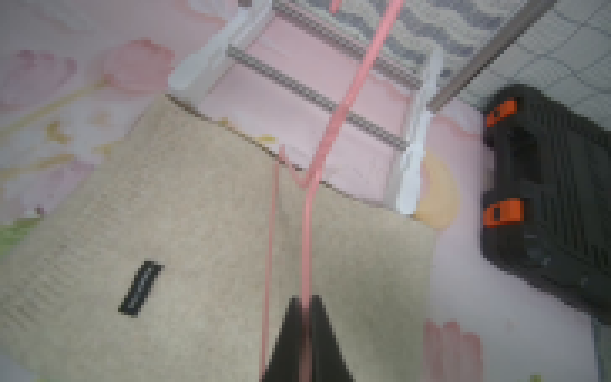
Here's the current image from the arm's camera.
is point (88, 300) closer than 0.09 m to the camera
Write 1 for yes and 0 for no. 0
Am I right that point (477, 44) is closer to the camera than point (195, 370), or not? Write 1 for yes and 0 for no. 0
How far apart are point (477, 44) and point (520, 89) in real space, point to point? Approx. 0.121 m.
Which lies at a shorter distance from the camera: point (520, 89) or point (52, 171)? Point (52, 171).
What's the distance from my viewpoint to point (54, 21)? Approx. 0.345 m.
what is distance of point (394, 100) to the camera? Approx. 0.455 m.
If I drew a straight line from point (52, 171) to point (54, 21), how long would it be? Approx. 0.258 m.
